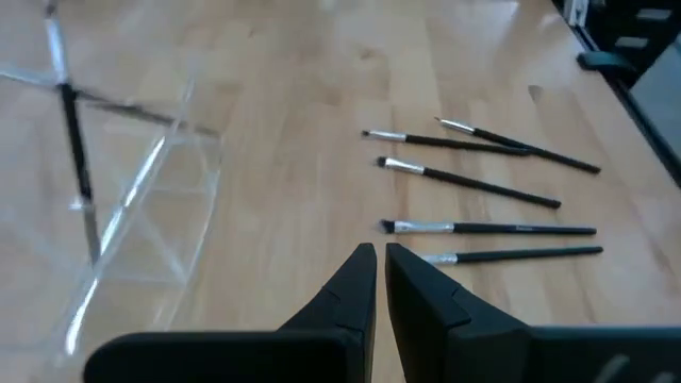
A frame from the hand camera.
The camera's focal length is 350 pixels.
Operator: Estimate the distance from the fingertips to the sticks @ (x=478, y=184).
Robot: around 19.0 cm
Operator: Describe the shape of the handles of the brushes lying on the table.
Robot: They are long, thin and straight, like slender rods.
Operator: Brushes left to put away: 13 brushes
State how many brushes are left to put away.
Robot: 13 brushes
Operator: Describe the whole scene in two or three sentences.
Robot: Several slim brushes with black handles and silver ferrules lie on a light wooden tabletop. A clear, see-through container stands on the left with a dark-handled brush in or behind it. Black gripper fingers reach in from the bottom edge of the view.
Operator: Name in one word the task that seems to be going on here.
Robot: Sorting
